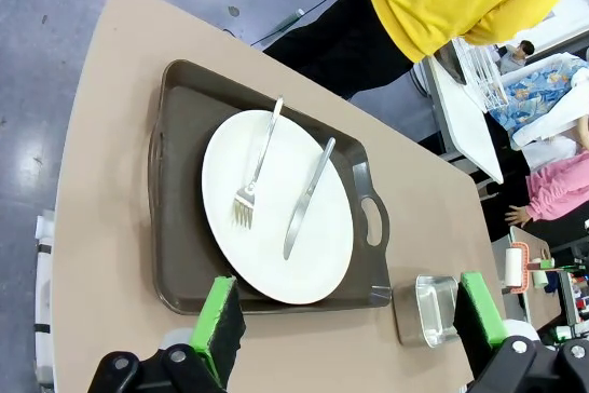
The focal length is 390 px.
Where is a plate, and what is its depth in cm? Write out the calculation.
Pixel: (274, 225)
Edge pixels: (254, 110), (300, 304)
Size in the image = √((300 - 254)² + (304 - 110)²) = 199 px
Real size ≈ 25.1 cm
Depth = focal length · real size / size in the image = 390 · 25.1 / 199 = 49.2 cm
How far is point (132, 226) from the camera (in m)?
0.340
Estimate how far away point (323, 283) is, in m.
0.494
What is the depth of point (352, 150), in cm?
67.3
